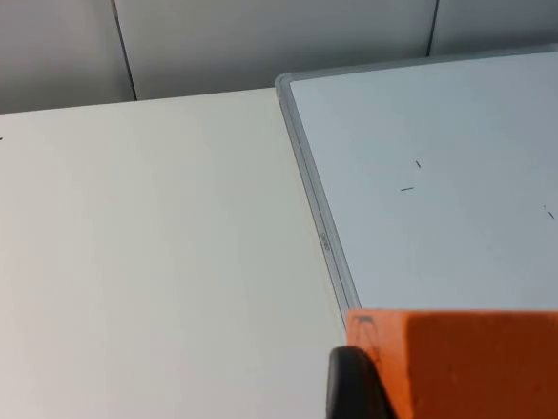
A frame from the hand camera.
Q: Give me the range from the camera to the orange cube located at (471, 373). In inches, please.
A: 3.8 inches
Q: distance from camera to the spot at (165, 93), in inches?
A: 31.8 inches
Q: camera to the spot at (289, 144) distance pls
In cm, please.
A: 67.4 centimeters
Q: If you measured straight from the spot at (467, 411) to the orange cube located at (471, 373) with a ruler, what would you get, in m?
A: 0.006 meters
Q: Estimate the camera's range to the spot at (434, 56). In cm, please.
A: 78.9 centimeters
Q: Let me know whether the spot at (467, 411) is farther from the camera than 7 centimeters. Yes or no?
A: yes
